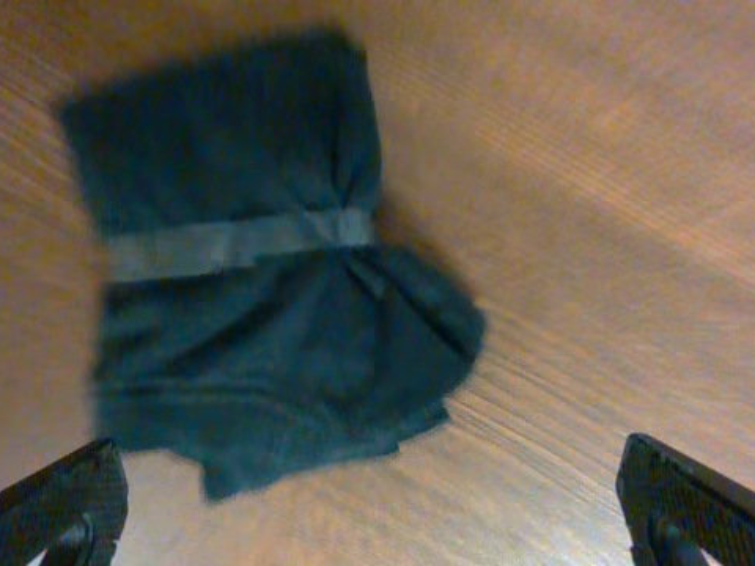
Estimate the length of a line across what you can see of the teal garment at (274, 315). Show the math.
Actual size ≈ 17.7 cm
Edges: (206, 59), (315, 466)
Apparent size = √((315 − 206)² + (466 − 59)²) = 421 px
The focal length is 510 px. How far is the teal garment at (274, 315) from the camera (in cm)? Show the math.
Depth = focal length × actual size ÷ apparent size = 510 × 17.7 ÷ 421 = 21.4 cm
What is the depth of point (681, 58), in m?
0.202
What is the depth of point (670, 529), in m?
0.082
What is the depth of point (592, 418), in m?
0.202
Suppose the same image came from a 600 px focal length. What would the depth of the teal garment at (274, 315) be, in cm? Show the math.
Depth = focal length × actual size ÷ apparent size = 600 × 17.7 ÷ 421 = 25.2 cm
